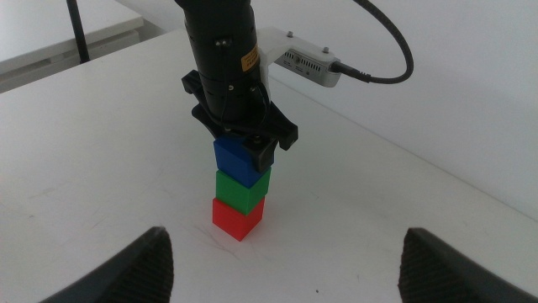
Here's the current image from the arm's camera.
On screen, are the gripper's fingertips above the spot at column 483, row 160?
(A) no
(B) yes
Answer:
A
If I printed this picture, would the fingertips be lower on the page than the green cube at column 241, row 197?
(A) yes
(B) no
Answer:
A
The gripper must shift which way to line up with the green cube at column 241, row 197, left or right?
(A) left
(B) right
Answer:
A
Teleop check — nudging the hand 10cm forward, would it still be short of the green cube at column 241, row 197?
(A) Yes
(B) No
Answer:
A
